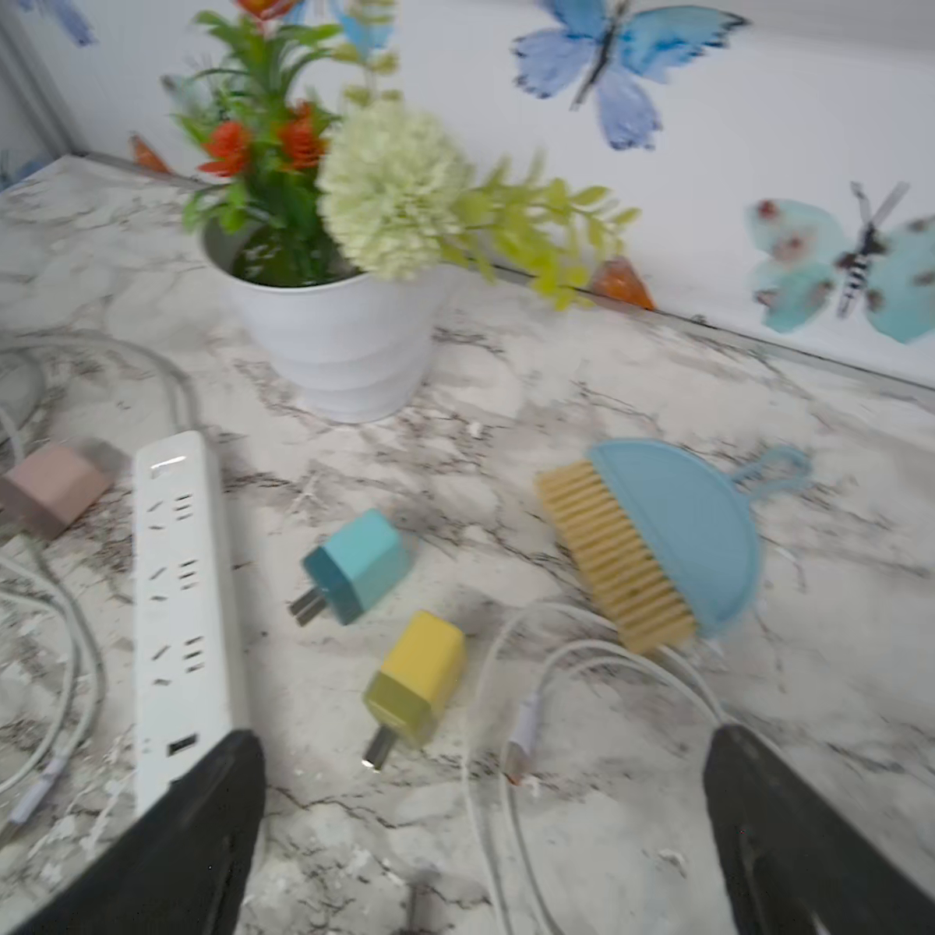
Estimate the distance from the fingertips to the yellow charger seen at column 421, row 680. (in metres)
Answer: 0.132
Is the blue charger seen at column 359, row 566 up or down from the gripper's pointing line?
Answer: down
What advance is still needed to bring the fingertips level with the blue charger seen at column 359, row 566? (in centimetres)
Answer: 14.2
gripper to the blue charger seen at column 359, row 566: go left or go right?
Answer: left
